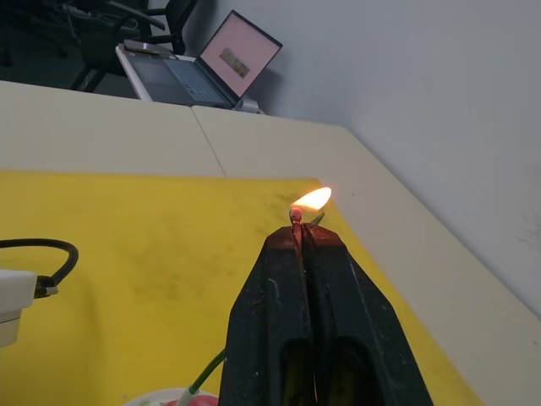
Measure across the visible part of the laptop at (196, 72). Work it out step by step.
Physical size ≈ 38.3 cm
Opposite edges: (147, 92), (278, 41)
Size in the image = √((278 - 147)² + (92 - 41)²) = 141 px
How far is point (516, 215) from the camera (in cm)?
51.9
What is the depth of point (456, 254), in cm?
54.0
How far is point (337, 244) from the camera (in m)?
0.08
